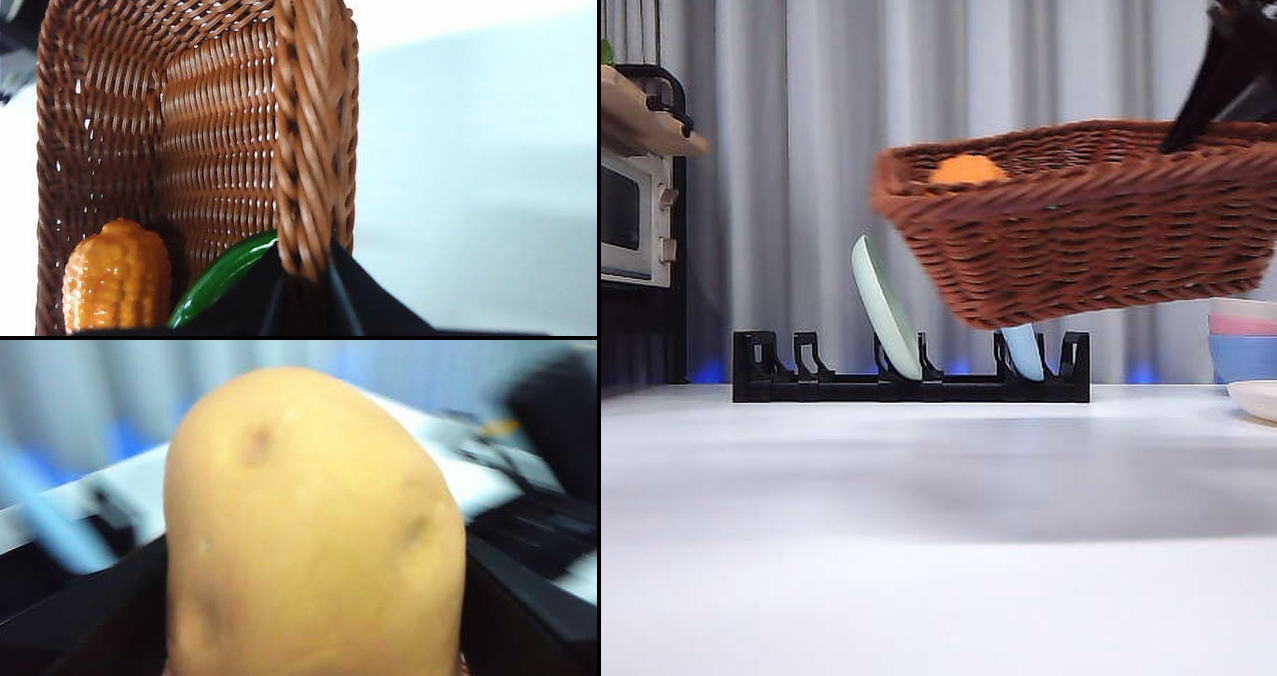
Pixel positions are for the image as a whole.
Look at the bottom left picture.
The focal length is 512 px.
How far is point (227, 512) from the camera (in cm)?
8.4
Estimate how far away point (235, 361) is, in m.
0.992
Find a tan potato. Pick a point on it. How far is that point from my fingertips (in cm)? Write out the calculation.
Where the fingertips would meet: at (313, 539), depth: about 13.3 cm
Tan potato: at (311, 543), depth: about 8.1 cm
Ahead = object depth - fingertip depth = 8.1 - 13.3 = -5.2 cm
Right of the fingertips: about 0.0 cm
Down from the fingertips: about -1.0 cm
Distance = sqrt(ahead^2 + right^2 + down^2) = sqrt((-5.2)^2 + 0.0^2 + (-1.0)^2) = 5.3 cm
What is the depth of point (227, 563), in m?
0.083
